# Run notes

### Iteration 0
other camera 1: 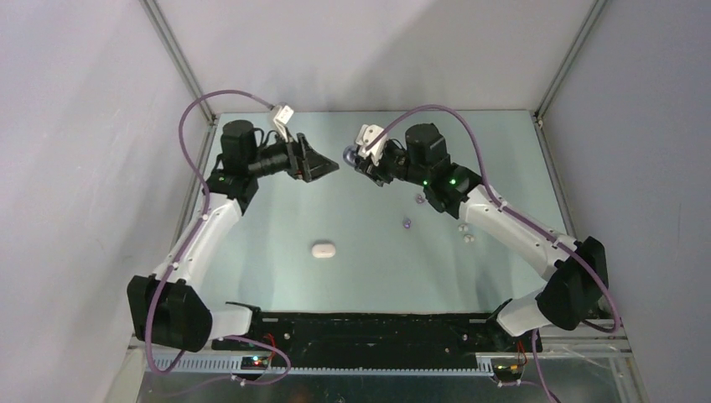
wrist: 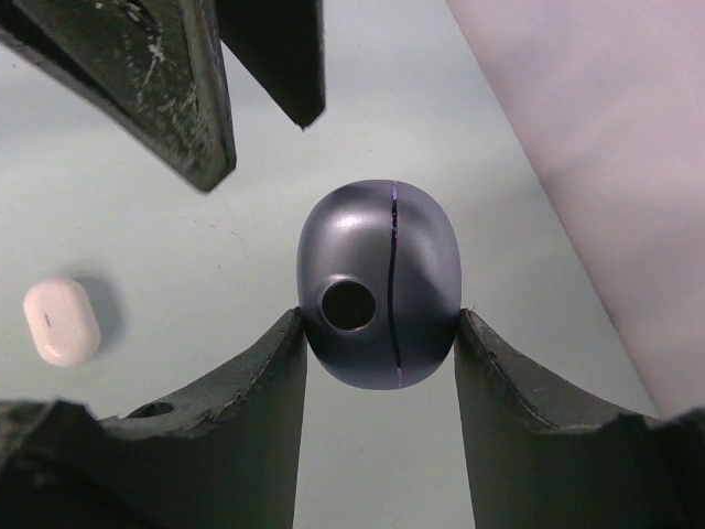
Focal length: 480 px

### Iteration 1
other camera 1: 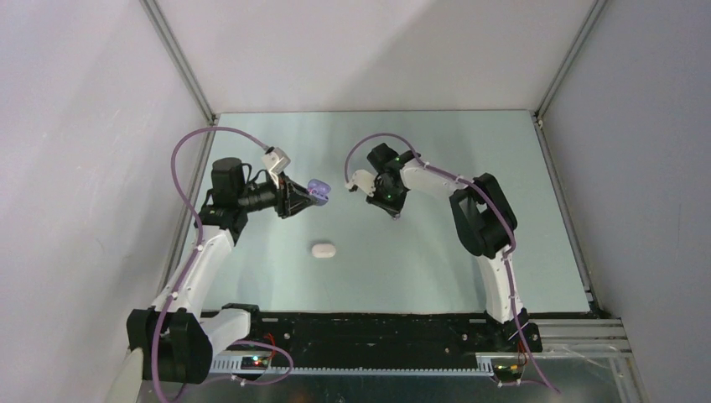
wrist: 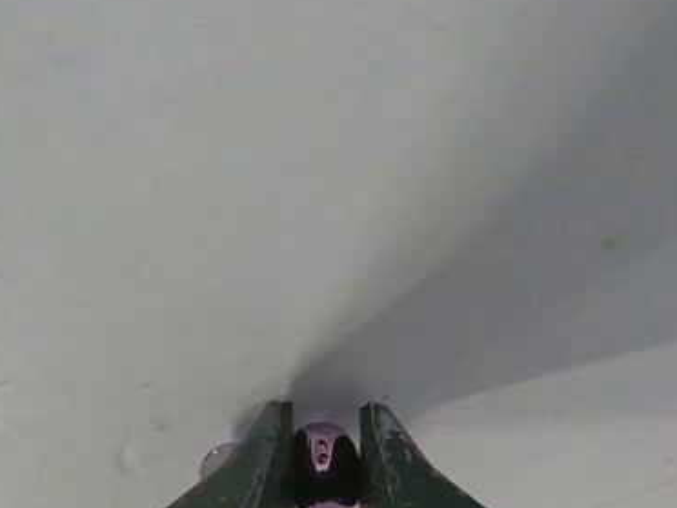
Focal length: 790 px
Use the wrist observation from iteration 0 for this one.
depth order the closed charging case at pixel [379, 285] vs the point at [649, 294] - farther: point at [649, 294]
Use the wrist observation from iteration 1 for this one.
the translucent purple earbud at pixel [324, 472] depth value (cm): 14.0
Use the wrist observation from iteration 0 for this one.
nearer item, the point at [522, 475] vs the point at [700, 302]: point at [522, 475]
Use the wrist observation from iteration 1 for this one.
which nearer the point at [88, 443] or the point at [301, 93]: point at [301, 93]
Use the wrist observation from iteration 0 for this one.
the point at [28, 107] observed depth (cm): 42.0
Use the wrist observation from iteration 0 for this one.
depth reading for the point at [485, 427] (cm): 9.8
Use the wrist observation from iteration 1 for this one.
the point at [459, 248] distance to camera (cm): 13.4
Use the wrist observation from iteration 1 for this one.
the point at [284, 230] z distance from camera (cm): 13.1
